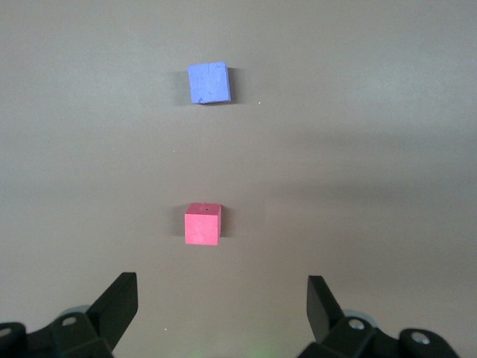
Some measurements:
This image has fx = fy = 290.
The sideways direction that takes the gripper away from the red-pink cube at (203, 224) is right.
From the jaws, the purple cube at (209, 83) is off to the left as seen in the photo.
Considering only the image's vertical axis, the way the purple cube at (209, 83) lies from the red-pink cube at (203, 224) is up.
